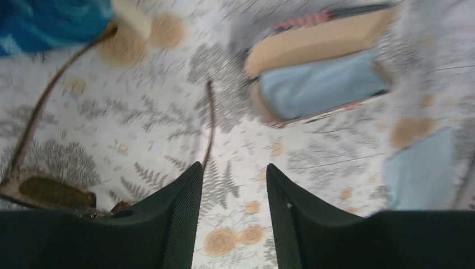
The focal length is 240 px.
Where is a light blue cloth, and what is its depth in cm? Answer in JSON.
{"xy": [306, 89], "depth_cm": 24.8}
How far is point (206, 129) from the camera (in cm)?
25.1
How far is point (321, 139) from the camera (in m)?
0.299
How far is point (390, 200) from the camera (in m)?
0.366
